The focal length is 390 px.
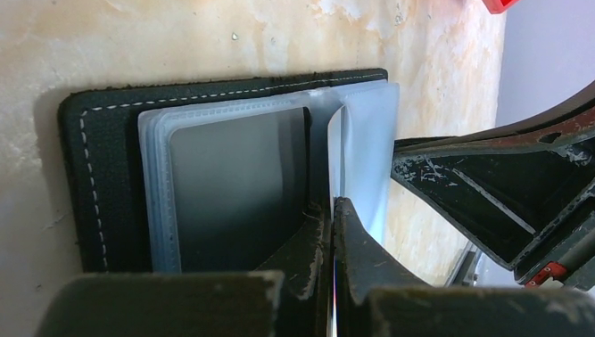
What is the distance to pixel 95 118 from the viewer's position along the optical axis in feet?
0.255

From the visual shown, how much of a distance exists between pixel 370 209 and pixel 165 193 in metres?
0.122

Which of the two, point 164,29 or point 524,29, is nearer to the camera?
point 164,29

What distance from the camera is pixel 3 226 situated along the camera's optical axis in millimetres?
73

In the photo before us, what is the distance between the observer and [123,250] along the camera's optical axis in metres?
0.086

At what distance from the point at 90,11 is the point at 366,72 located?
12.3 cm

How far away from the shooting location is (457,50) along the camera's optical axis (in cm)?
32.3

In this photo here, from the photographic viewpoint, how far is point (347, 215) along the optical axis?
0.119 meters

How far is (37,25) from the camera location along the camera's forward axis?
0.072 meters

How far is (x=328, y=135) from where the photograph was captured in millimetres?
148

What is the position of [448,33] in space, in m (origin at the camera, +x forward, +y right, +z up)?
(0.293, 0.120, 0.108)

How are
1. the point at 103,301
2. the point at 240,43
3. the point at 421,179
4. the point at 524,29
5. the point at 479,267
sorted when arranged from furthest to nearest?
the point at 524,29 → the point at 479,267 → the point at 421,179 → the point at 240,43 → the point at 103,301

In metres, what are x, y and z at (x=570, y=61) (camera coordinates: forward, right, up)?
(0.567, 0.435, 0.170)

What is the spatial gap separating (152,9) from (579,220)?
171 mm

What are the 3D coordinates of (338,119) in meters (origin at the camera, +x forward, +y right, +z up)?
(0.155, 0.017, 0.020)

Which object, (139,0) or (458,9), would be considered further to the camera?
(458,9)

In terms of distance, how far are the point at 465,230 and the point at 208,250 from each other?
0.134 m

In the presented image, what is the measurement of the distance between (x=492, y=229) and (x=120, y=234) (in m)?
0.166

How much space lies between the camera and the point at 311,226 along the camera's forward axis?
0.110 metres

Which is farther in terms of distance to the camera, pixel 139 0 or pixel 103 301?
pixel 139 0

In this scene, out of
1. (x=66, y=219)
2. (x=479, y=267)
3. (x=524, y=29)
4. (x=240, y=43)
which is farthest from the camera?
(x=524, y=29)

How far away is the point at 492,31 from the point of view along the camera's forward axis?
1.511 feet
